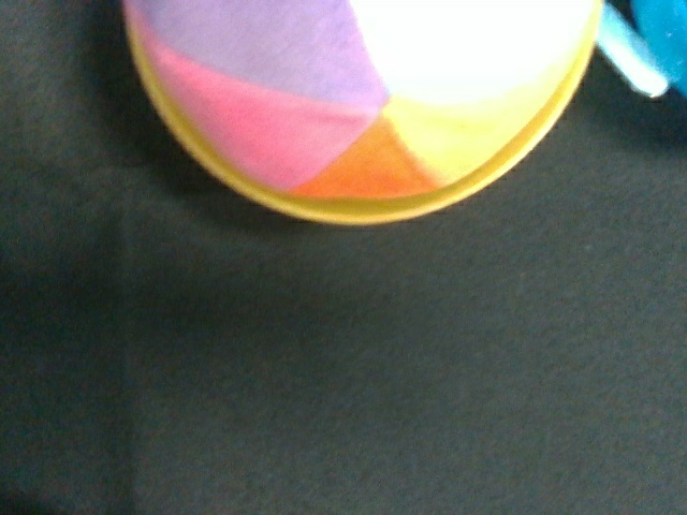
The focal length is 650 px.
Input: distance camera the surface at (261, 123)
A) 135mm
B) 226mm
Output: A
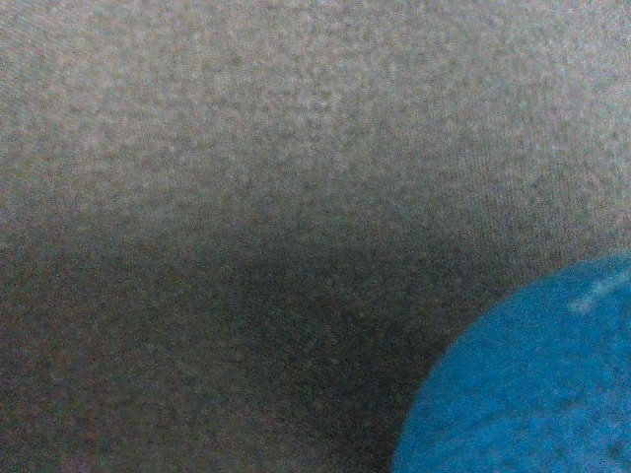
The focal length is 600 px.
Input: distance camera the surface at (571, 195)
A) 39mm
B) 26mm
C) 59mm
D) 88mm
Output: D
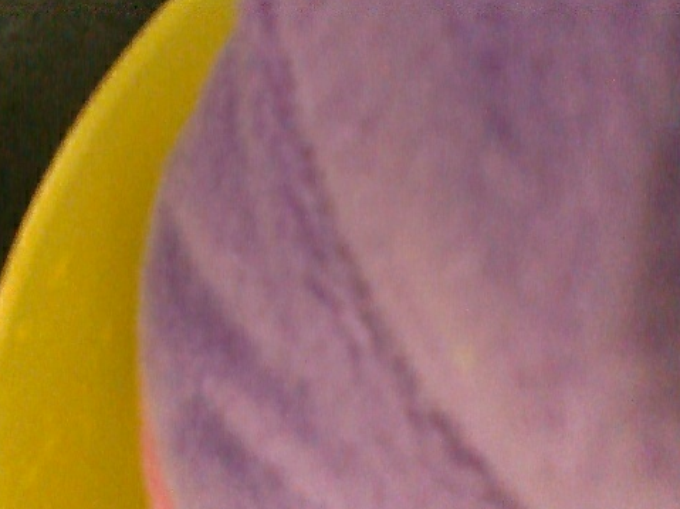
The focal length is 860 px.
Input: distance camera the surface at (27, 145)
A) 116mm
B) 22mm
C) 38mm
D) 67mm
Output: A
